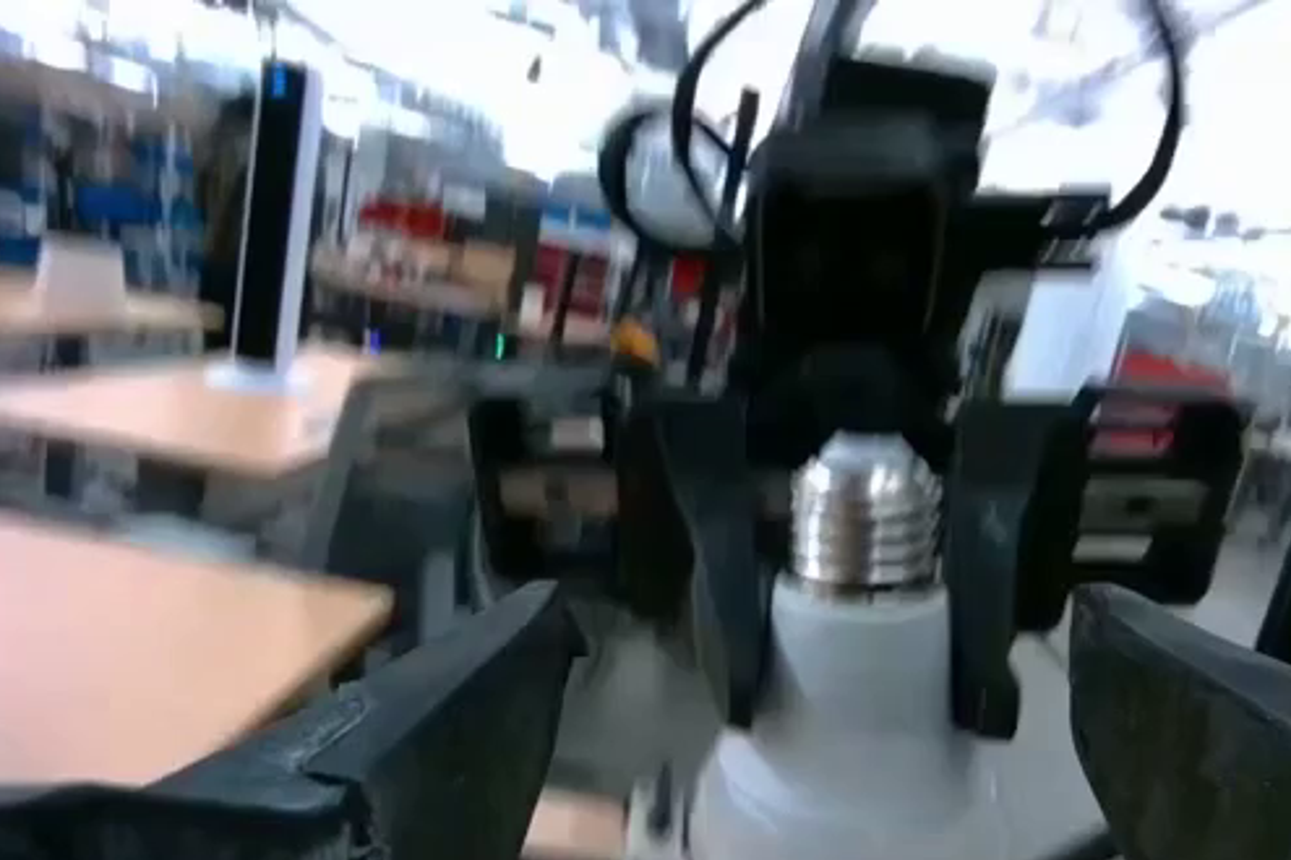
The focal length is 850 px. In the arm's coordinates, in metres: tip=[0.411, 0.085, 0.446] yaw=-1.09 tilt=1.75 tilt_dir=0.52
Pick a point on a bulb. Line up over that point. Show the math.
Bulb: at (854, 731)
Spot straight below the gripper: below the image
Error right in the image ~ 0.012 m
Error up in the image ~ 0.021 m
Image right, in the arm's axes = (cos(yaw), sin(yaw)) = (cos(-1.09), sin(-1.09)) = (0.462, -0.887)
Image up, in the arm's axes = (-sin(yaw), cos(yaw)) = (0.887, 0.462)
Move = error right * image right + error up * image up = 0.012 * (0.462, -0.887) + 0.021 * (0.887, 0.462) = (0.024, -0.001) m
Goal = tip + move = (0.411, 0.085) + (0.024, -0.001) = (0.435, 0.084) m
Length of the move = sqrt(0.024**2 + (-0.001)**2) = 0.024 m
Lined up before moving (within 0.02 m)? 0.024 >= 0.02, so no
